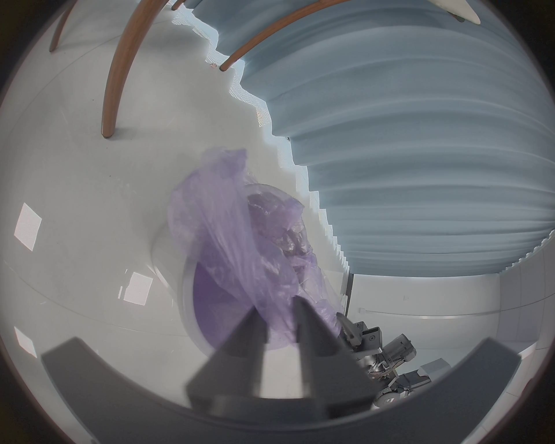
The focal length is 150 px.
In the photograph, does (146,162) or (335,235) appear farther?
(335,235)

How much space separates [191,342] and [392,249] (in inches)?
60.72

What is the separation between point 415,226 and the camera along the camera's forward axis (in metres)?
0.788

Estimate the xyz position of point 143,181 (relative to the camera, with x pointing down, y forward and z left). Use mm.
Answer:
(-80, 230, 266)

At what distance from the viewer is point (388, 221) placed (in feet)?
2.800

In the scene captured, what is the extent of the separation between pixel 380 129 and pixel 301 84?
322mm

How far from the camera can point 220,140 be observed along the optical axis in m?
0.378

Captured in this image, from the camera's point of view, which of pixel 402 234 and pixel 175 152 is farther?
pixel 402 234

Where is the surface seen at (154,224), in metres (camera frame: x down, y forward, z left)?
(0.005, 0.252, 0.251)

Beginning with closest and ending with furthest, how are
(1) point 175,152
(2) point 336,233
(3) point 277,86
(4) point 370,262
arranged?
(1) point 175,152 < (3) point 277,86 < (2) point 336,233 < (4) point 370,262

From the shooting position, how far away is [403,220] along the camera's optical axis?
0.794m

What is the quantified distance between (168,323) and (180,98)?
1.760 ft

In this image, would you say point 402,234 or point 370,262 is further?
point 370,262

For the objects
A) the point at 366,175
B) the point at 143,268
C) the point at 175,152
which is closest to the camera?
the point at 143,268

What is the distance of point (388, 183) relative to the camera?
1.868 ft

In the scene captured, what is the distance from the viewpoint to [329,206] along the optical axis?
35.89 inches

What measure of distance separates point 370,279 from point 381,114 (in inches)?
90.69

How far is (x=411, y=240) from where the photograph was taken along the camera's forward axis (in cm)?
92.9

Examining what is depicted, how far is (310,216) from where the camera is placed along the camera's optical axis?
88.0cm

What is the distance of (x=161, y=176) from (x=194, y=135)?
0.137m

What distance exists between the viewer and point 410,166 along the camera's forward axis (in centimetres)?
49.5

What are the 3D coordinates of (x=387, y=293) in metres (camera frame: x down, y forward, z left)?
(1.058, 1.767, -1.628)

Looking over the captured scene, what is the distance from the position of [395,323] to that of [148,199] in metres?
2.743
